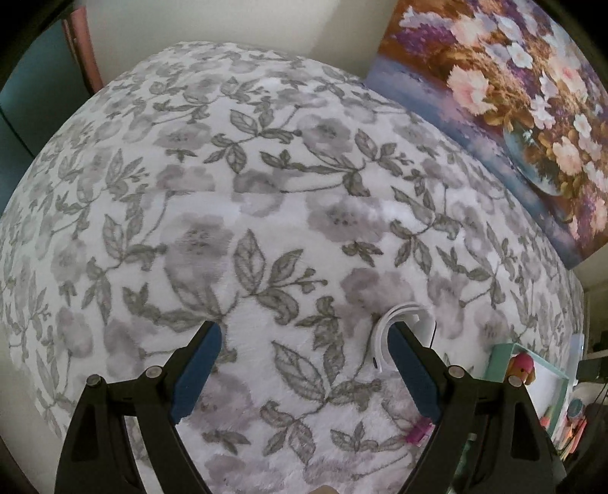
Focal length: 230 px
Calculate the distance from the point at (282, 201) to the point at (366, 184). [mm]
Answer:
88 millimetres
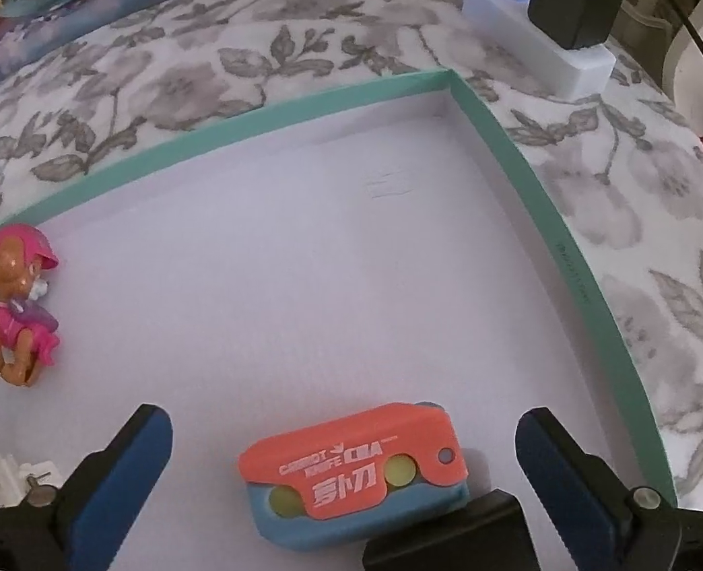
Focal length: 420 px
Calculate the distance from the point at (75, 201) to the point at (576, 287). [mm]
Answer:
231 millimetres
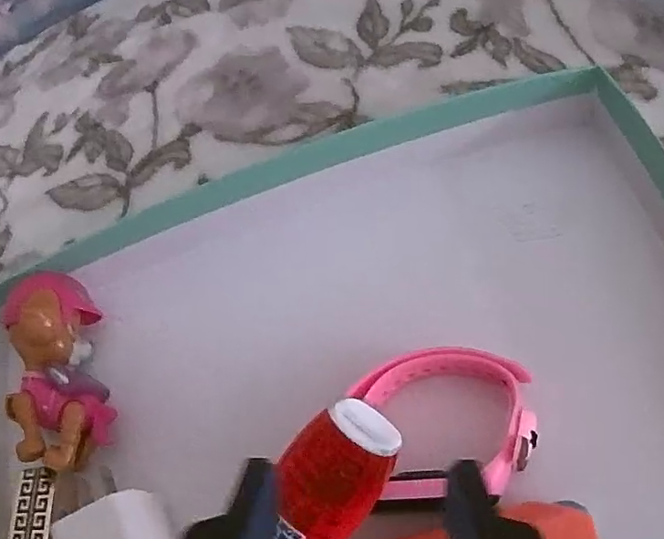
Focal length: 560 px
Calculate the distance from the point at (627, 436) to the point at (257, 33). [mm]
Answer:
265 millimetres
